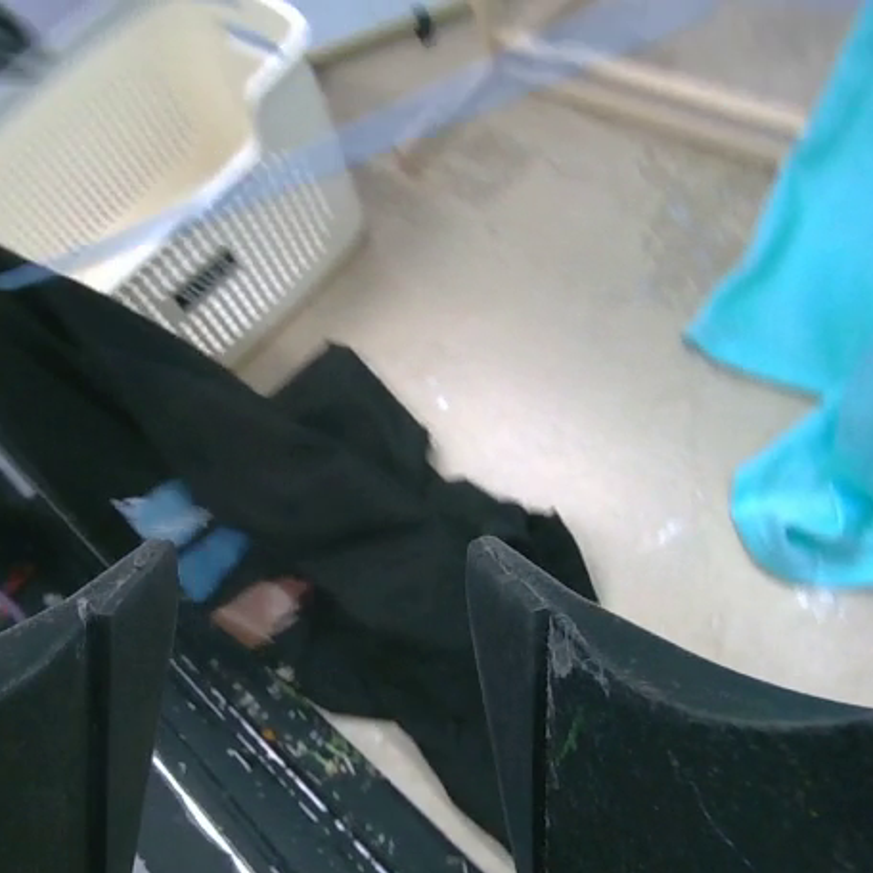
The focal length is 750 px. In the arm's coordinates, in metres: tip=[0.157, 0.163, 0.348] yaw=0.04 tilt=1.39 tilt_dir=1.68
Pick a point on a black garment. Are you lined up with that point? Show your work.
Black garment: at (320, 470)
Spot straight below the gripper: (547, 752)
Offset right in the image ≈ -0.097 m
Offset up in the image ≈ 0.152 m
Image right, in the arm's axes = (cos(yaw), sin(yaw)) = (cos(0.04), sin(0.04)) = (0.999, 0.040)
Image up, in the arm's axes = (-sin(yaw), cos(yaw)) = (-0.040, 0.999)
Move = offset right × image right + offset up × image up = -0.097 × (0.999, 0.040) + 0.152 × (-0.040, 0.999) = (-0.103, 0.148) m
Goal = tip + move = (0.157, 0.163) + (-0.103, 0.148) = (0.054, 0.311) m
Distance to move = √((-0.103)² + 0.148²) = 0.180 m
Lined up (within 0.02 m)? 0.180 ≥ 0.02, so no
